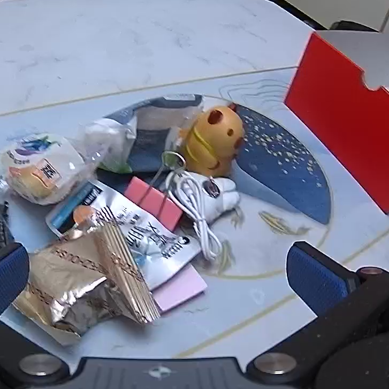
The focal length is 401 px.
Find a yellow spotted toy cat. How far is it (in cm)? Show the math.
Location: (212, 136)
Edges: (190, 128), (238, 149)
Apparent span = √((238 − 190)² + (149 − 128)²) = 52 px
True span ≈ 4.6 cm
Distance = focal length × true span / apparent span = 401 × 4.6 / 52 = 35.5 cm
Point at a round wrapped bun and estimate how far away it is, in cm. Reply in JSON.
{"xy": [42, 168], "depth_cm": 28.6}
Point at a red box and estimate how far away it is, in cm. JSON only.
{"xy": [384, 136], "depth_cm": 37.8}
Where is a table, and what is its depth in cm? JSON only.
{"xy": [55, 45], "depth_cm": 52.2}
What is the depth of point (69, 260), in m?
0.251
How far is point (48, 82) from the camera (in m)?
0.458
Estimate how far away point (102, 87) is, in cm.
46.7
